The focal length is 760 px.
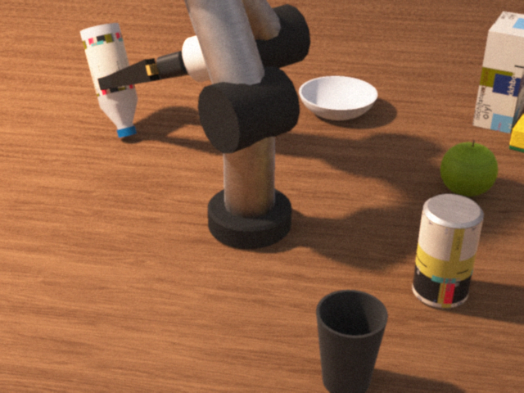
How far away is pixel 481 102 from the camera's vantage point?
1.244m

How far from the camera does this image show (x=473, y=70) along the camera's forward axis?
4.811 feet

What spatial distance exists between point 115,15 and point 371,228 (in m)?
0.964

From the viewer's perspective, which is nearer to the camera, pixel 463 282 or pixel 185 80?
pixel 463 282

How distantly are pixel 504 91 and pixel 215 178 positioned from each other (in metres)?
0.488

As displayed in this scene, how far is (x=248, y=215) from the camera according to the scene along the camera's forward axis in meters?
0.978

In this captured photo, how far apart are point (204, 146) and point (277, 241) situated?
28.4 cm

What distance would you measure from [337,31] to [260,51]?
0.654 meters

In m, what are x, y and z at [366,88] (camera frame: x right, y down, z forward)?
(0.182, -0.189, 1.323)

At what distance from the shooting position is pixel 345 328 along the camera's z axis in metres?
0.787

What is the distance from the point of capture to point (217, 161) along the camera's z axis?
1.170 metres

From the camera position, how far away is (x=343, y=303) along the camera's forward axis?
0.773m

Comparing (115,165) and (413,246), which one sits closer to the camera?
(413,246)

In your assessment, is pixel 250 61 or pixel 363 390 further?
pixel 250 61

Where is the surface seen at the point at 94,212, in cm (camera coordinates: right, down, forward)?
(-23.3, 2.2, 105.2)

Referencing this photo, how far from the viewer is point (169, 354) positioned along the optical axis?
0.823 m

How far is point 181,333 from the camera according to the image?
0.850 m
